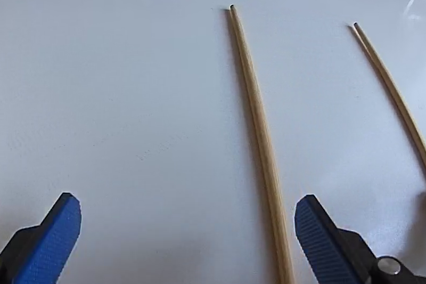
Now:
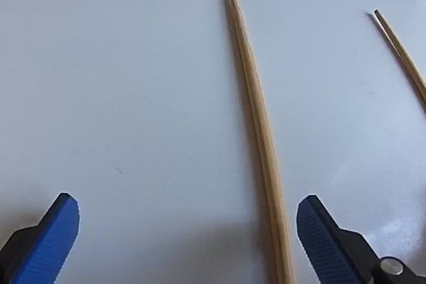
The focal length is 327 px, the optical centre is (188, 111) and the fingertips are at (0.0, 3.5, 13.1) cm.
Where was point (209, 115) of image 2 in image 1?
[214, 118]
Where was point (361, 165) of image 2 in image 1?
[351, 171]
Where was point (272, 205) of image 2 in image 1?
[272, 203]
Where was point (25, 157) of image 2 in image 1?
[42, 155]
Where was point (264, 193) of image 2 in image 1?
[264, 192]
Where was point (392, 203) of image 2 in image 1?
[380, 208]
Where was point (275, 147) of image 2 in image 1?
[273, 150]
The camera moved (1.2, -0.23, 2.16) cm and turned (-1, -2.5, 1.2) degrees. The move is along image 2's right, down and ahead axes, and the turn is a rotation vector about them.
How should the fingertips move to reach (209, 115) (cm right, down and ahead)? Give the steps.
Match in image 1: (214, 118)
Lens distortion: small
Without the rotation = (214, 118) rotated by (1, 2.5, -1.2) degrees = (228, 112)
Shift in x = 228 - 209 = 19 px
Pixels from centre = 228 - 188 = 40 px
Depth = (focal length · move right - pixels from centre · move ahead) / shift = (327 · 1.2 - 40 · 2.16) / 19 = (392.4 - 86.4) / 19 = 306 / 19 = 16.1 cm
Right of the camera = (x - centre x) · depth / focal length = (209 - 188) · 16.1 / 327 = 1.0 cm
Down from the camera = (y - centre y) · depth / focal length = (115 - 111) · 16.1 / 327 = 0.2 cm
Offset = (right, down, depth) - fingertips = (1.0, 0.2, 16.1) - (0.0, 3.5, 13.1) = (1.0, -3.3, 3.0) cm
Between the fingers? no
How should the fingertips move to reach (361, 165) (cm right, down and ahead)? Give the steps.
Match in image 1: (351, 171)
Lens distortion: too large to triangulate
Estimated depth ≈ 15.1 cm
Right of the camera ≈ 9.0 cm
Down from the camera ≈ 2.8 cm
Offset = (right, down, depth) - fingertips = (9.0, 2.8, 15.1) - (0.0, 3.5, 13.1) = (9.0, -0.7, 2.0) cm
Between the fingers? no
